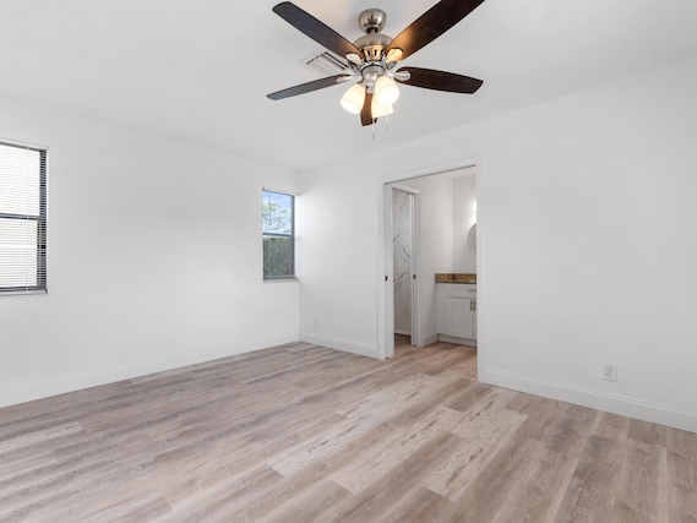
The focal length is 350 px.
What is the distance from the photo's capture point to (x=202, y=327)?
408 centimetres

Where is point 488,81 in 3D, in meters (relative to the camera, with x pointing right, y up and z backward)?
(1.04, 1.35, -2.71)

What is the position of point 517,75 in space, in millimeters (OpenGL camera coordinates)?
(1225, 1355, -2636)

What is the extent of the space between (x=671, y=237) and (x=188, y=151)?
14.6ft

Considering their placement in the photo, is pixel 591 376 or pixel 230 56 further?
pixel 591 376

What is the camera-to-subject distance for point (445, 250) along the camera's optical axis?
5549 millimetres

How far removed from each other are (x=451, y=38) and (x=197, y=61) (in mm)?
1656

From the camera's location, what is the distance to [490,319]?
11.1 feet

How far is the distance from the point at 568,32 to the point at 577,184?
3.93 ft

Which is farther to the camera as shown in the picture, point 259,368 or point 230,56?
point 259,368

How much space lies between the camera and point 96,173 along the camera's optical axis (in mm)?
3276

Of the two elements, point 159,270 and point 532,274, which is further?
point 159,270

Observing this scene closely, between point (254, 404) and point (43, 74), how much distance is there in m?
2.93

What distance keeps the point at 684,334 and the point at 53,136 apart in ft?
17.1

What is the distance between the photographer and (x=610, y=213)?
2.80m

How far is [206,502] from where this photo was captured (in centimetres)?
169

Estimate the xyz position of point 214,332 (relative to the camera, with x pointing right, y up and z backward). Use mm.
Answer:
(-1613, -856, -4193)

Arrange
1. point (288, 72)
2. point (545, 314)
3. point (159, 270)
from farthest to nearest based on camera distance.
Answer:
point (159, 270), point (545, 314), point (288, 72)

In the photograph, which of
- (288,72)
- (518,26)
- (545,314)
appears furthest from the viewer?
(545,314)

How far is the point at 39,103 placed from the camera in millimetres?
2891

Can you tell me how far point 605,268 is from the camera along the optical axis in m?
2.81

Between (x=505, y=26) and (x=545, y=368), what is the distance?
259cm

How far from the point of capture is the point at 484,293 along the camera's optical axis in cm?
342
